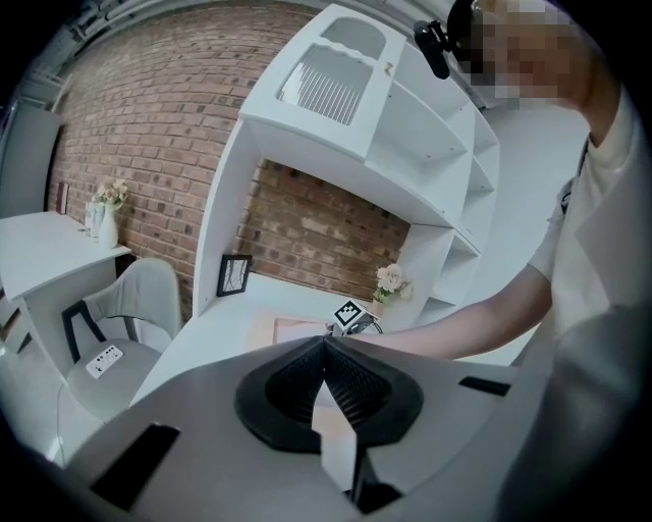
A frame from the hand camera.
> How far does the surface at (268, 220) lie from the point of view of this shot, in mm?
The depth is 610 mm.
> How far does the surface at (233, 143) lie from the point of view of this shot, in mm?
The depth is 260 mm.
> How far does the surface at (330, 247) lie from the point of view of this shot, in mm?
The depth is 696 mm.
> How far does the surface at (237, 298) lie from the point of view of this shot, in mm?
The depth is 521 mm.
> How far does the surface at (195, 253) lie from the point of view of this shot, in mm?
The depth is 571 mm.
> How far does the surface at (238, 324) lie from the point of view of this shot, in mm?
The depth is 402 mm.
